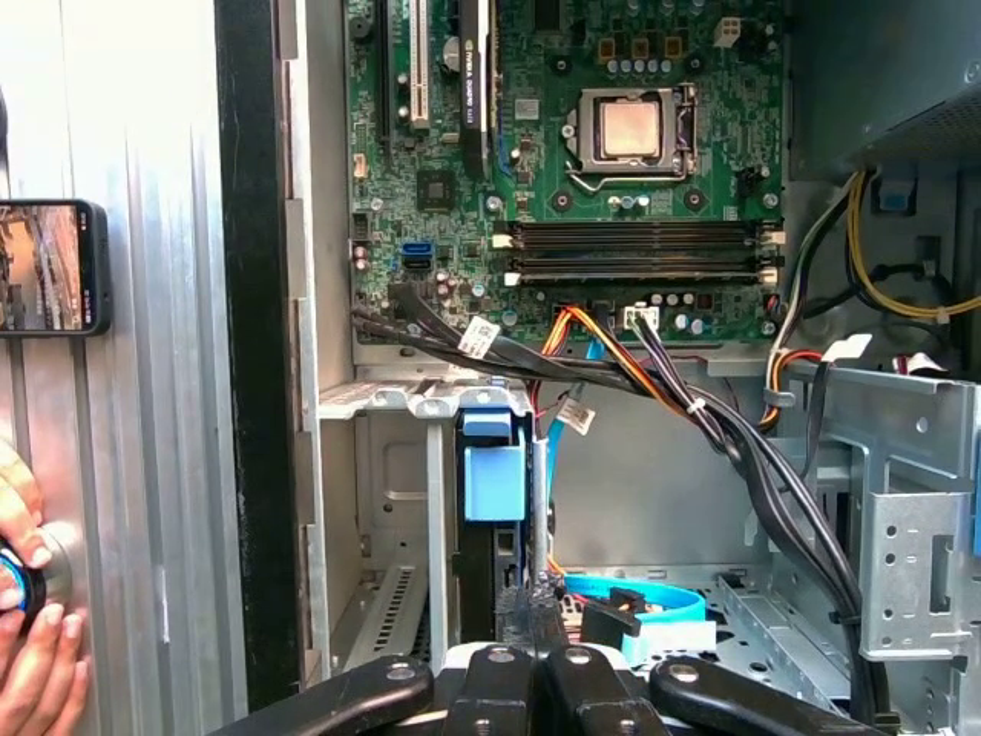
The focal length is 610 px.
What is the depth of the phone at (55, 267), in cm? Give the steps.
Actual span ≈ 7.8 cm
Opposite edges: (55, 200), (55, 335)
Apparent span = 335 - 200 = 135 px
Distance = focal length * actual span / apparent span = 610 * 7.8 / 135 = 35.2 cm
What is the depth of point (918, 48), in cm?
24.0
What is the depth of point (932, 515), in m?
0.207
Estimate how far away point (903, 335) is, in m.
0.348
